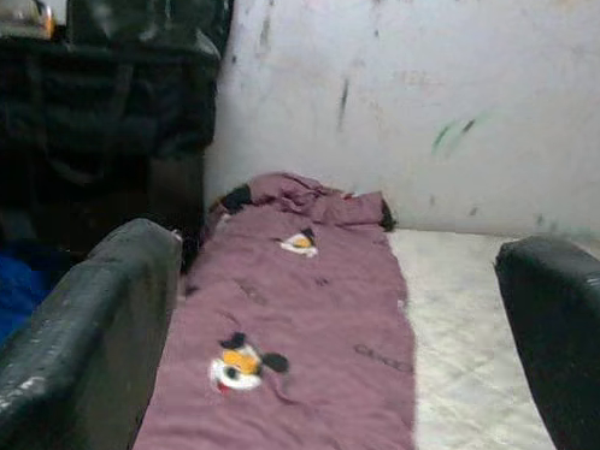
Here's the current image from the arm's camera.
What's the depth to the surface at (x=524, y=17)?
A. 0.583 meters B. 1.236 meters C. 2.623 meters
B.

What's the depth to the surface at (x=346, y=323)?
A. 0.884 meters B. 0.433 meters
A.

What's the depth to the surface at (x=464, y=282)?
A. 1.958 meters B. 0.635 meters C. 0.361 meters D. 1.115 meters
D.

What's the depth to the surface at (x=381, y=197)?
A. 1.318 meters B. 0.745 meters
A.

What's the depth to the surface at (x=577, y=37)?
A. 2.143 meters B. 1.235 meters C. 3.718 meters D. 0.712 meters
B.

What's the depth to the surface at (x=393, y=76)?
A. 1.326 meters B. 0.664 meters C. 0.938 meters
A.

